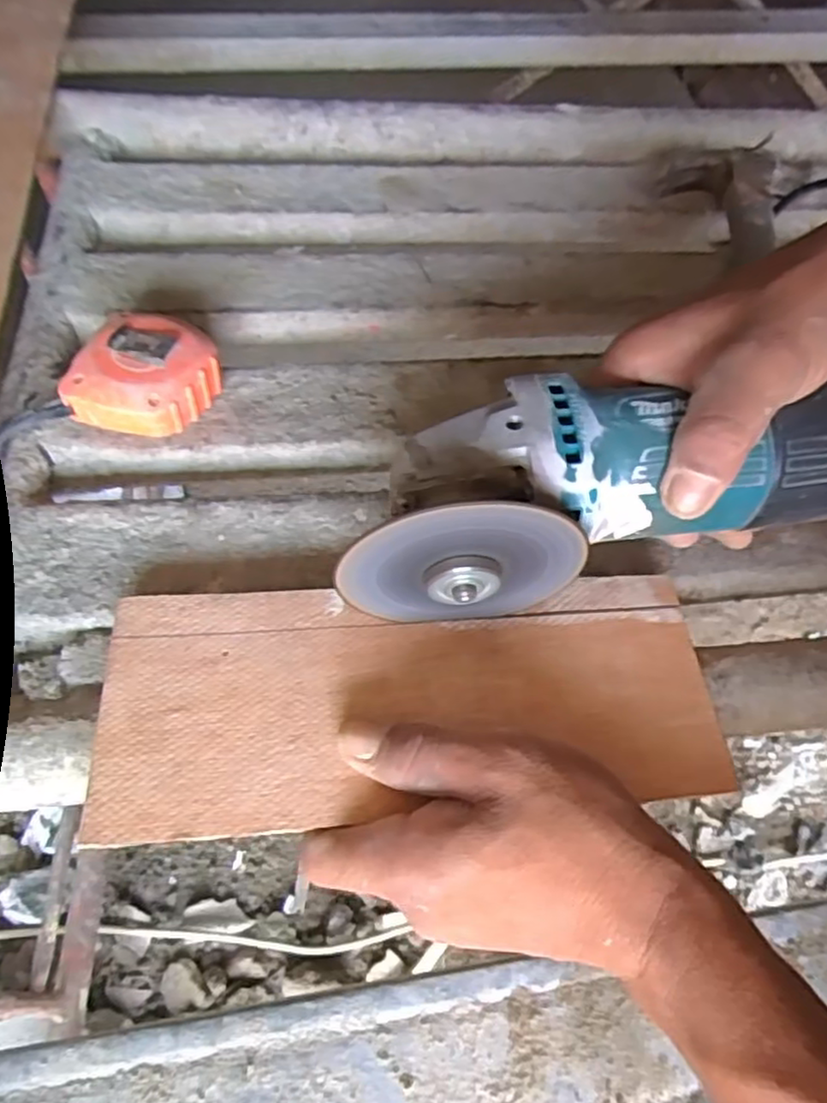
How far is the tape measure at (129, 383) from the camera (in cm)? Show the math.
Endpoints: (57, 388), (222, 388)
Real span ≈ 8.7 cm
Apparent span = 222 − 57 = 165 px
Focal length ≈ 680 px
Depth = focal length × real span / apparent span = 680 × 8.7 / 165 = 35.9 cm
